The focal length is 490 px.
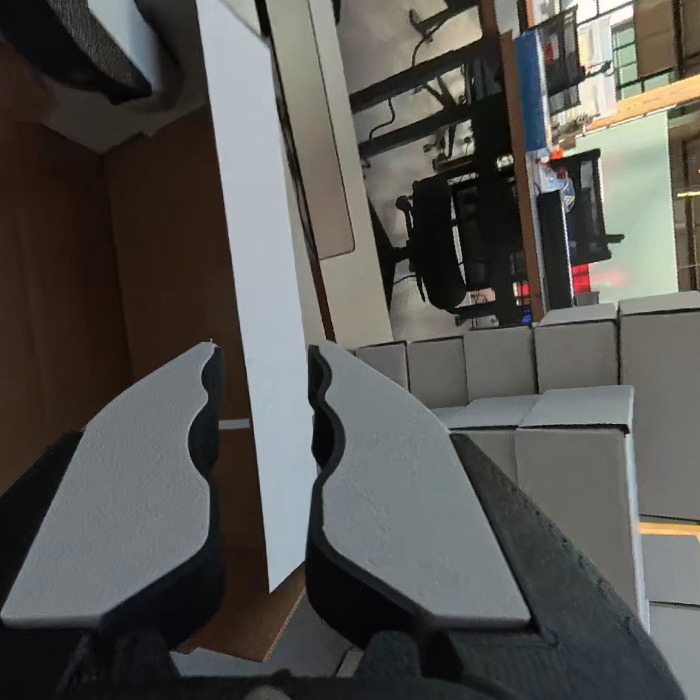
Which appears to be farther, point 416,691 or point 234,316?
point 234,316

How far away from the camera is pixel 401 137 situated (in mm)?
1961

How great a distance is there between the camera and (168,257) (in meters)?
0.226

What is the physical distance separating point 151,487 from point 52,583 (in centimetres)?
2.1

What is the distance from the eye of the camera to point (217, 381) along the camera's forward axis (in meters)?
0.120

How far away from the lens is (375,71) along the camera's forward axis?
2989mm

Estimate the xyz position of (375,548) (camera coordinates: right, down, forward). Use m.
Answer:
(0.004, 0.029, 0.072)

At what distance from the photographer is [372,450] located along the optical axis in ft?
0.298

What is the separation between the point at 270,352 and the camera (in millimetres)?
182

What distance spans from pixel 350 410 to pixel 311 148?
1.382 feet

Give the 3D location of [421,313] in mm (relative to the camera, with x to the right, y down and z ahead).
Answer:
(440, -223, 3322)

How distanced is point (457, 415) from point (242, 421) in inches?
9.13

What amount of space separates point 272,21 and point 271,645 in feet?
1.521

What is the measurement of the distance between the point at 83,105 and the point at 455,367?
35.5 cm

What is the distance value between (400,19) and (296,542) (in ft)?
13.464

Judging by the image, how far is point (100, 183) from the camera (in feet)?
0.775

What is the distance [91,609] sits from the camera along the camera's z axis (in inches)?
2.25

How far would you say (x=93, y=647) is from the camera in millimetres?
56

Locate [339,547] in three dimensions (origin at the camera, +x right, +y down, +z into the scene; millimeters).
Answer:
(-2, 29, 71)
